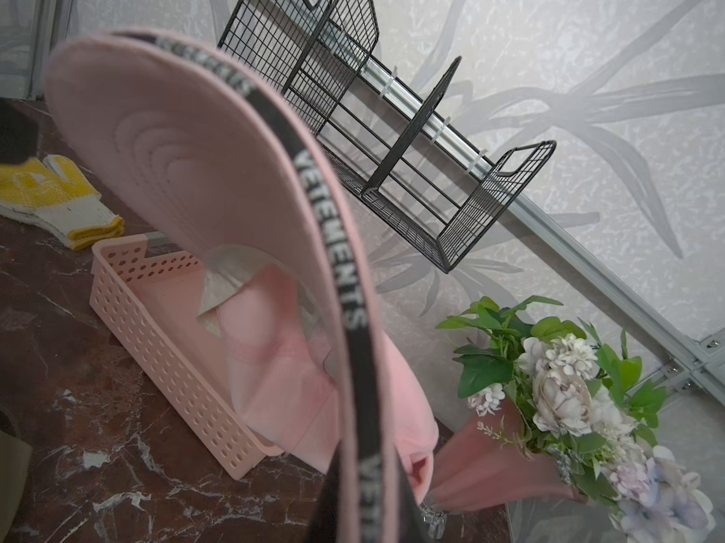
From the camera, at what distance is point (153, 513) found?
28.9cm

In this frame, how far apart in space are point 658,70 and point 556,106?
0.405 feet

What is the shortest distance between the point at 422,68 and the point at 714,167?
436mm

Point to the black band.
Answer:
(328, 223)

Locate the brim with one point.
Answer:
(178,173)

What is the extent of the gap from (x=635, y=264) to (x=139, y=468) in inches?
27.96

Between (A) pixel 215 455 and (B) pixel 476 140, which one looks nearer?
(A) pixel 215 455

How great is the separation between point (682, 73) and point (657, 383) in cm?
44.5

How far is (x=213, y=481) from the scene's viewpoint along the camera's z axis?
0.33 m

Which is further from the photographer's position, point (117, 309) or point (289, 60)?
point (289, 60)

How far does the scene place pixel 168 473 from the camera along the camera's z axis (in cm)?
31.5

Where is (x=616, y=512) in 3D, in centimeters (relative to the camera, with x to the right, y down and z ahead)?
(22.5, 19.9, 27.7)

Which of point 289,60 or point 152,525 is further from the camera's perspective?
point 289,60

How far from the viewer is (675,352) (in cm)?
50.2

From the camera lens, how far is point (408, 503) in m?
0.06

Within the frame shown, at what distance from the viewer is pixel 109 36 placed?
6.0 cm

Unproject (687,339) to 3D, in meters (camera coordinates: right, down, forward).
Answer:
(0.517, 0.101, 0.498)

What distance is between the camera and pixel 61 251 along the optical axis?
407 mm

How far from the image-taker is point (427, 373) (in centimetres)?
65.7
